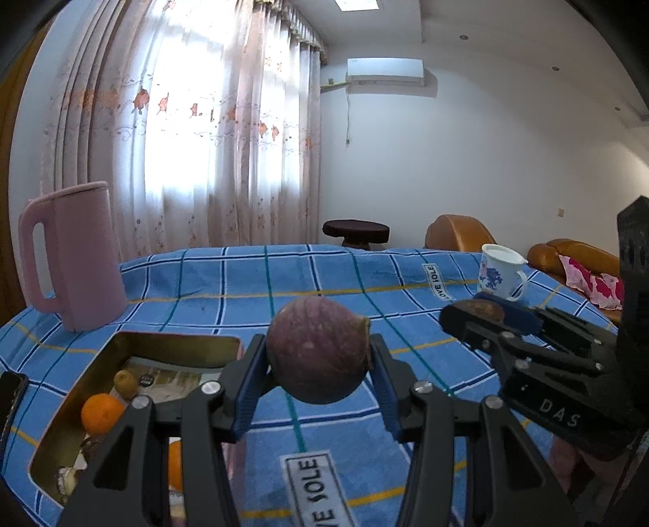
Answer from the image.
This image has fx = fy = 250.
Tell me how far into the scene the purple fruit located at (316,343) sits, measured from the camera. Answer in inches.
around 3.6 in
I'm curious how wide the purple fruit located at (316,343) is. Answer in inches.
around 1.7 in
